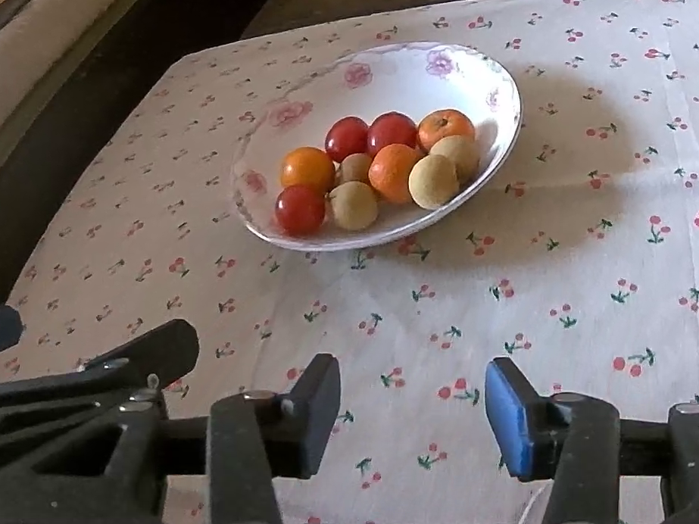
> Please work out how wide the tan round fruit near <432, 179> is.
Around 26 millimeters
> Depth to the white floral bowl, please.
Around 391 millimeters
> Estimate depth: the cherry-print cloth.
Around 272 millimeters
